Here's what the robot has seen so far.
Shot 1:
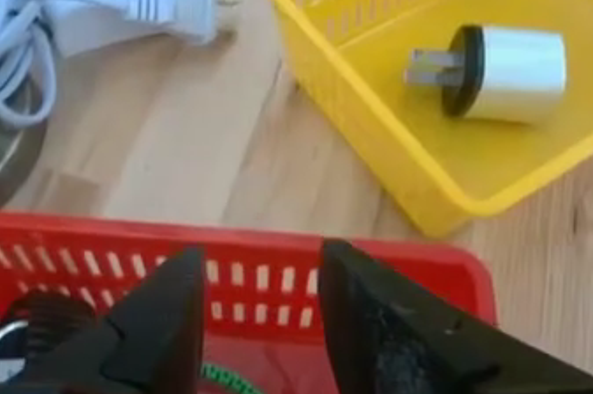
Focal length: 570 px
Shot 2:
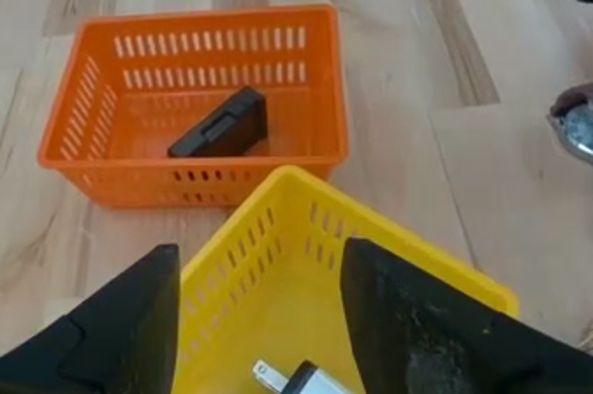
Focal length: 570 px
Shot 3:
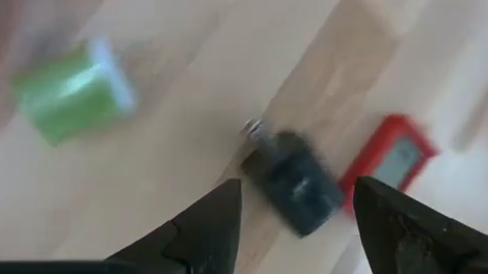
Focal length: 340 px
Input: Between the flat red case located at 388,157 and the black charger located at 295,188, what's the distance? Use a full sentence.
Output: Going straight from the flat red case located at 388,157 to the black charger located at 295,188 covers 0.071 meters.
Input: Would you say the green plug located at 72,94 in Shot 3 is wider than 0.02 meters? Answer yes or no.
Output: yes
